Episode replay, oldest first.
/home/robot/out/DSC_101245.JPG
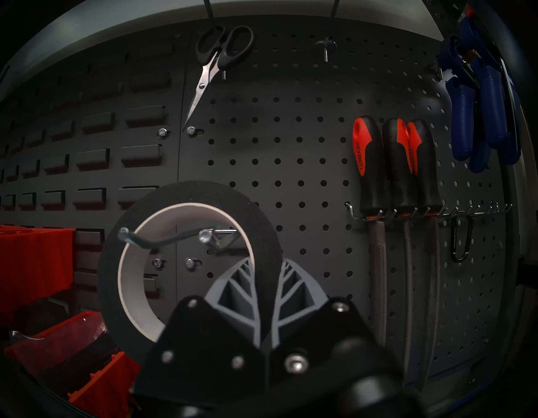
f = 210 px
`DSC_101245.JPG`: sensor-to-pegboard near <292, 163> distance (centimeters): 23
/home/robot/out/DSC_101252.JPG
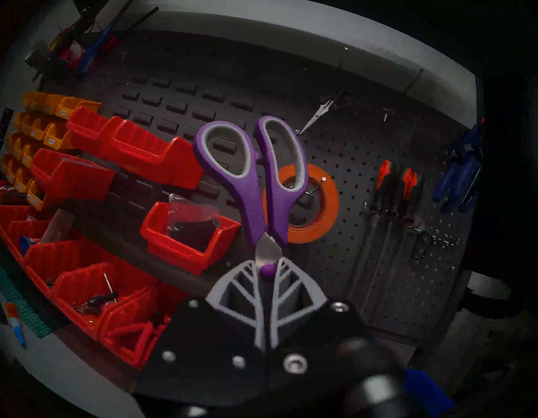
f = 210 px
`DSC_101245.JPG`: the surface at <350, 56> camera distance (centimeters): 24
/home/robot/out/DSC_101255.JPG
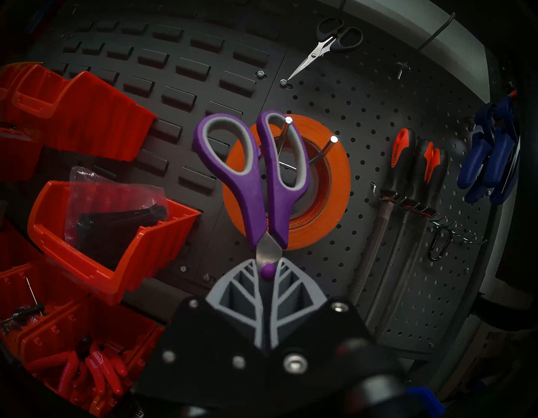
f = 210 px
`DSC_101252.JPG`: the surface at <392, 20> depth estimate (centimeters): 38
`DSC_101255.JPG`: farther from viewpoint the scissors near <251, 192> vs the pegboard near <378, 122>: pegboard
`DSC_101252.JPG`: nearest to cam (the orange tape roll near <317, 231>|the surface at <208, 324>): surface at <208, 324>
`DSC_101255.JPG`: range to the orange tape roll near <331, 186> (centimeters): 18
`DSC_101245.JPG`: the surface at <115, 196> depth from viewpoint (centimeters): 23
